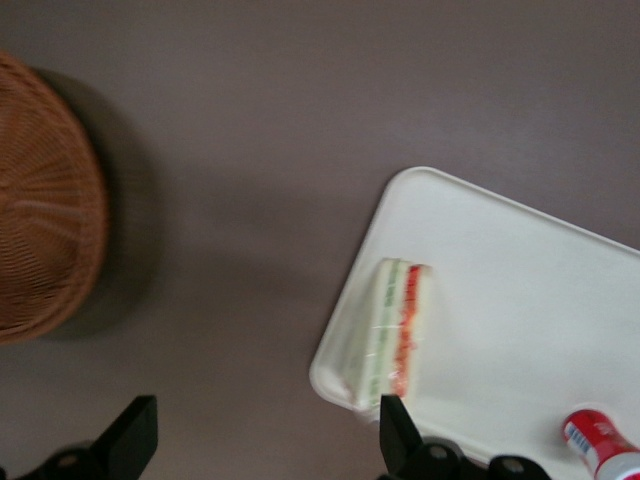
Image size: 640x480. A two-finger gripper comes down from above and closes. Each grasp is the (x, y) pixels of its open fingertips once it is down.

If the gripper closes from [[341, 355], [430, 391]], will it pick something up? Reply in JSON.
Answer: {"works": true}

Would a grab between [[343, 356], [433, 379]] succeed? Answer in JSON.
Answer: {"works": true}

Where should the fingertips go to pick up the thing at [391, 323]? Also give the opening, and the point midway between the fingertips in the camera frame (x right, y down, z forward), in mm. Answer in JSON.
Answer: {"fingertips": [[345, 328], [438, 359]], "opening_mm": 87, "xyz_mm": [62, 88, 345]}

